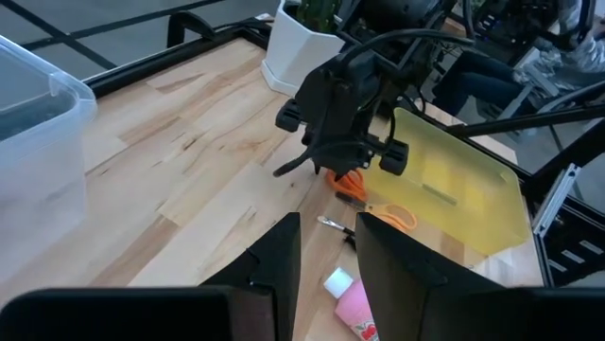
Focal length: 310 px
> Left of the end effector or right of it, where's the white cap?
Right!
> Find the gripper-frame vertical offset from the pointing axis to the white cap.
0.168 m down in the tool frame.
